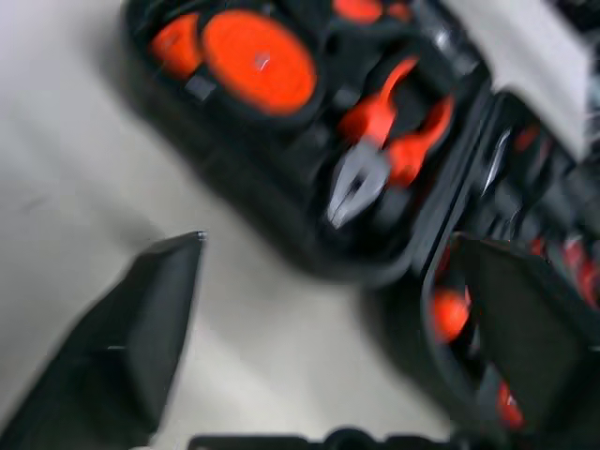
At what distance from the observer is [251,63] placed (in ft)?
0.475

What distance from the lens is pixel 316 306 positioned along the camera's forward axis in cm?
14.4

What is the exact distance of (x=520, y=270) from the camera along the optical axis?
7.6 centimetres

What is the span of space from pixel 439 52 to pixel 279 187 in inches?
6.70

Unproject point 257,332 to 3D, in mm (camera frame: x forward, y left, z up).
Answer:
(128, 14, -36)

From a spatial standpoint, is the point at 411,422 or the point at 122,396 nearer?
the point at 122,396

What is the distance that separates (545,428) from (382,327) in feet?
0.289

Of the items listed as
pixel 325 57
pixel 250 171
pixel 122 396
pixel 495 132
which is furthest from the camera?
pixel 495 132

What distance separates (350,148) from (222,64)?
6.0 cm

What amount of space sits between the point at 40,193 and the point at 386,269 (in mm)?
122

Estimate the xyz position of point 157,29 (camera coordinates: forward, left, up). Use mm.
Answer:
(137, 53, 75)

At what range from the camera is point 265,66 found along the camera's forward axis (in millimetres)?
148

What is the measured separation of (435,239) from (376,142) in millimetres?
50

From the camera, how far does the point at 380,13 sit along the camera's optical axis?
0.708ft

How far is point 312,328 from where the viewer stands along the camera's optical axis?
0.140 meters

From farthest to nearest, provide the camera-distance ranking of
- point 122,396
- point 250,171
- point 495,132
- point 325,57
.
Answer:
1. point 495,132
2. point 325,57
3. point 250,171
4. point 122,396

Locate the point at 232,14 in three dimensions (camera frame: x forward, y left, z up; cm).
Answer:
(15.0, 2.7, 8.9)

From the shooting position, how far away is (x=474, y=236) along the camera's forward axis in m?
0.096

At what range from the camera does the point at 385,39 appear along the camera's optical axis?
8.20 inches

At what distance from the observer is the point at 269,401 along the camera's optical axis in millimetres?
121

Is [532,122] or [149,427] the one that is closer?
[149,427]

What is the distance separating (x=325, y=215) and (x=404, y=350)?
6.7cm
